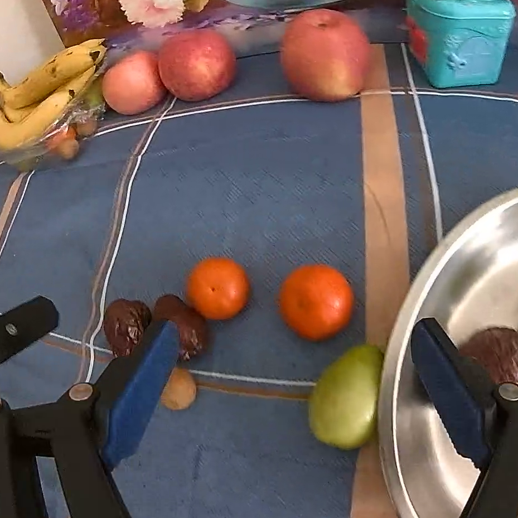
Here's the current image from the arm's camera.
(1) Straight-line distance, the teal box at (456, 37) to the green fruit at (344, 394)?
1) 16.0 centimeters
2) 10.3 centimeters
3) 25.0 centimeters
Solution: 3
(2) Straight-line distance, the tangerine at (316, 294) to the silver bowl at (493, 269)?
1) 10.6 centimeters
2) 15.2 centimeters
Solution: 1
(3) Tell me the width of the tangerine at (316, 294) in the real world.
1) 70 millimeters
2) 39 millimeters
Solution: 2
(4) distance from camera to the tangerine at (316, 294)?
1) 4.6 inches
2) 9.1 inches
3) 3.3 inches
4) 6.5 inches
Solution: 4
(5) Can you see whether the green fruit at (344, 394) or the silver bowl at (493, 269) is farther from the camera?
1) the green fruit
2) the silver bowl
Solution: 2
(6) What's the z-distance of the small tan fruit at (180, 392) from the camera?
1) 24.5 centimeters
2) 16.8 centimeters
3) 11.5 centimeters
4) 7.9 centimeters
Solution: 2
